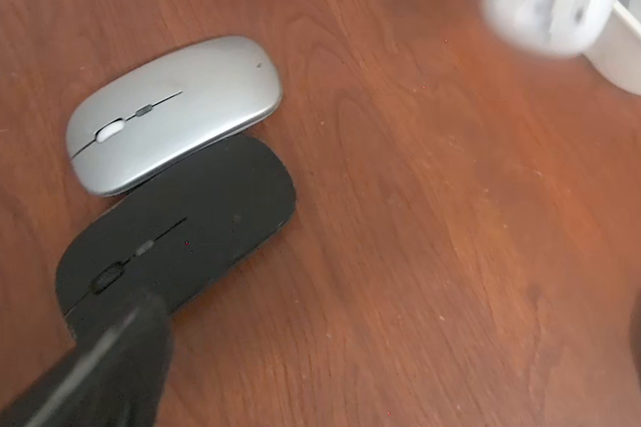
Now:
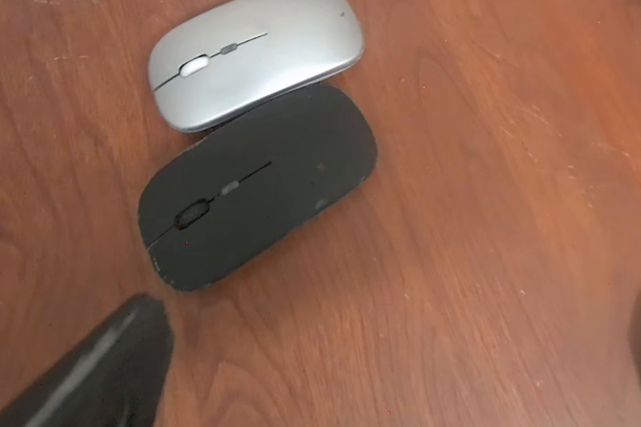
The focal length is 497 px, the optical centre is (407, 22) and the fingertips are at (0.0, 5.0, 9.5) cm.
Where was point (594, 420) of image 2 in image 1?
out of view
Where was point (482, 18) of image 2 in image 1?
[399, 56]
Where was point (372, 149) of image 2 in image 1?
[291, 194]
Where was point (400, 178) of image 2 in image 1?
[321, 219]
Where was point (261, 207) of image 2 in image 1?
[177, 264]
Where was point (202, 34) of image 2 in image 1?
[120, 97]
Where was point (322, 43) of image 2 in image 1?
[240, 95]
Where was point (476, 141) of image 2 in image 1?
[395, 175]
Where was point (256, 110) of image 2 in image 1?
[174, 166]
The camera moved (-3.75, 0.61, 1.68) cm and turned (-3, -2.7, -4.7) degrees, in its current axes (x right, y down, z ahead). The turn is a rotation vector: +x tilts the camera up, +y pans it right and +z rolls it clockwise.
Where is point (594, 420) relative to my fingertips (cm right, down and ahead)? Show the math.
Match in image 1: out of view, so can't triangulate
Estimated depth ≈ 22.1 cm
Right of the camera ≈ 8.4 cm
Down from the camera ≈ 16.6 cm
From the fingertips = (right, down, depth) - fingertips = (8.4, 16.6, 22.1) - (0.0, 5.0, 9.5) = (8.4, 11.6, 12.6) cm
Between the fingers? no
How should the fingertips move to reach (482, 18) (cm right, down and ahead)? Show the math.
Match in image 1: (399, 56)
Lens distortion: small
Without the rotation = (399, 56) rotated by (3, 2.7, 4.7) degrees = (421, 30)
Shift in x = 421 - 482 = -61 px
Pixels from centre = 421 - 407 = 14 px
Depth = (focal length * move right - pixels from centre * move ahead) / shift = (497 * (-3.75) - 14 * 1.68) / (-61) = (-1863.75 - 23.52) / (-61) = -1887.27 / (-61) = 30.9 cm
Right of the camera = (x - centre x) * depth / focal length = (482 - 407) * 30.9 / 497 = 4.7 cm
Down from the camera = (y - centre y) * depth / focal length = (18 - 22) * 30.9 / 497 = -0.2 cm
From the fingertips = (right, down, depth) - fingertips = (4.7, -0.2, 30.9) - (0.0, 5.0, 9.5) = (4.7, -5.2, 21.4) cm
Between the fingers? no
